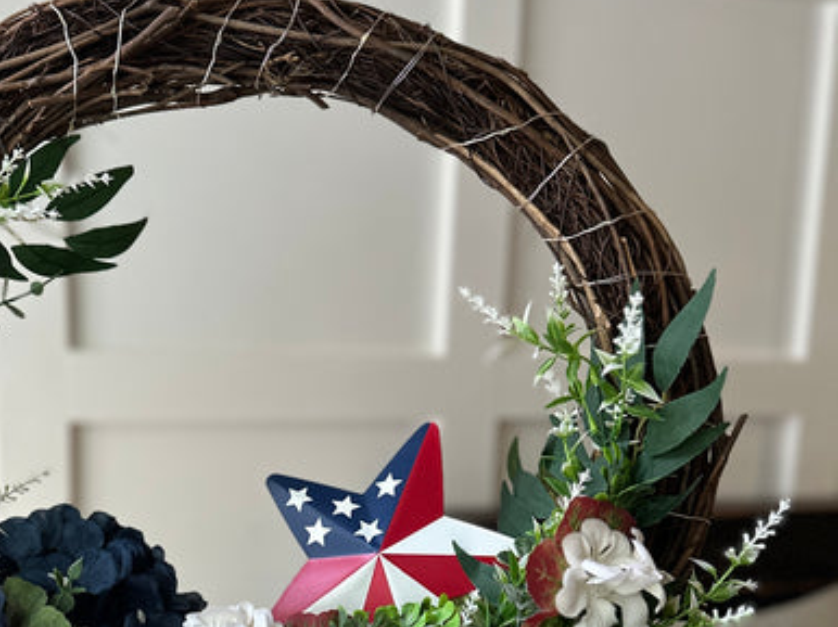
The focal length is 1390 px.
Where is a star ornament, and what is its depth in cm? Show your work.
Location: (378, 536)
Edges: (276, 602), (506, 534)
Size in pixels = √((506 − 276)² + (602 − 534)²) = 240 px
Real size ≈ 12.9 cm
Depth = focal length × real size ÷ size in pixels = 1390 × 12.9 ÷ 240 = 74.7 cm
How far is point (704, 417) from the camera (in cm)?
66.4
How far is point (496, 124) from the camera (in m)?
0.70
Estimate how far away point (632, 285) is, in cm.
69.4
